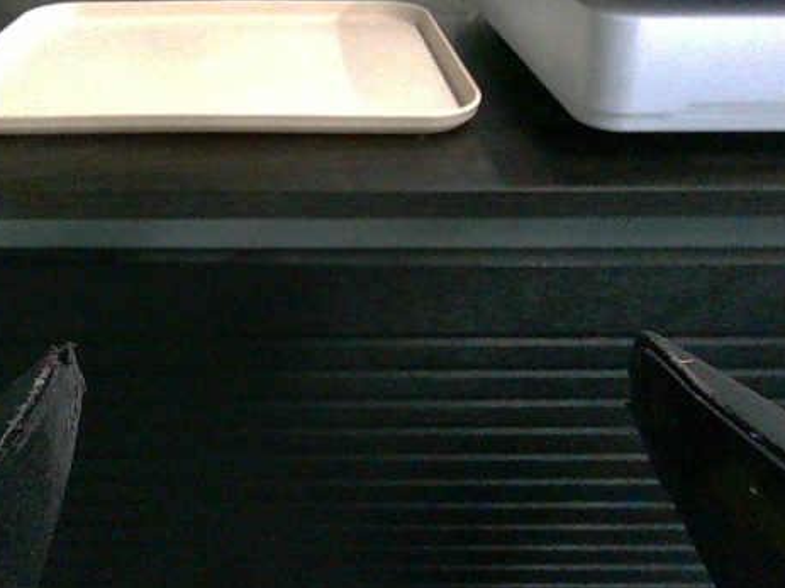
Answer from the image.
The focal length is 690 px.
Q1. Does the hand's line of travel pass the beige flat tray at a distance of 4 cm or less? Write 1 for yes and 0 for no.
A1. 0

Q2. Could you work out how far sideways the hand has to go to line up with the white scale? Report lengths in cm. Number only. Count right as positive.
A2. 14.8

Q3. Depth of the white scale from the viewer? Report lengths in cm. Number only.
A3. 29.7

